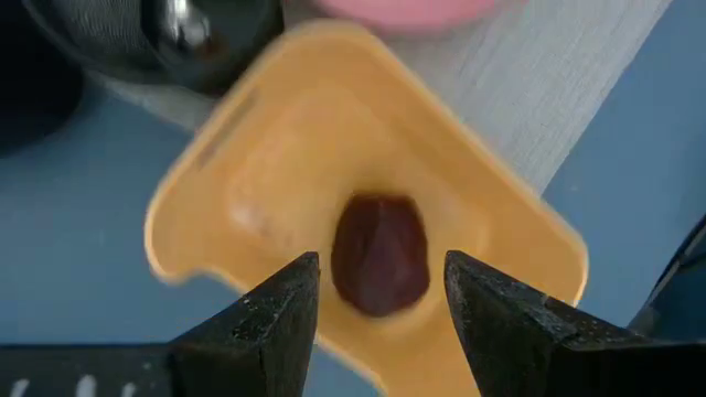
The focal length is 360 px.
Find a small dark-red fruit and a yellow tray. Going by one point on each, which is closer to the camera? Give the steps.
Small dark-red fruit: pixel (380, 254), depth ≈ 19.6 cm
Yellow tray: pixel (177, 210), depth ≈ 16.7 cm
Compare the depths: 16.7 < 19.6
Answer: yellow tray
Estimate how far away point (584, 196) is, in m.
0.27
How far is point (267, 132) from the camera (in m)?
0.22
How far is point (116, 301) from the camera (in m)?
0.24
